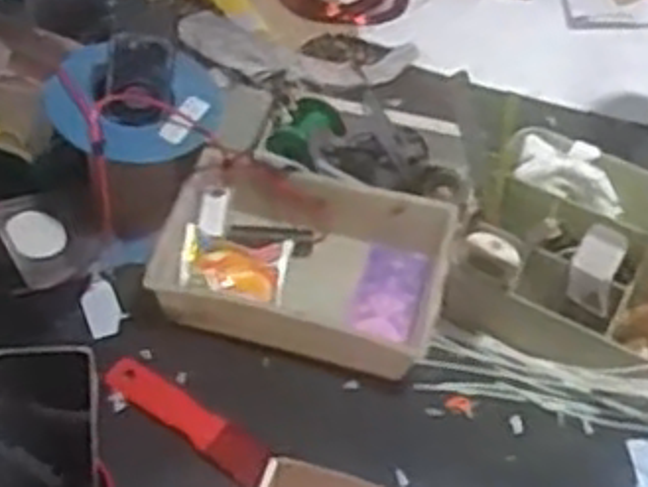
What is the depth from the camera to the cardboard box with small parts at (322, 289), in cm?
104.1
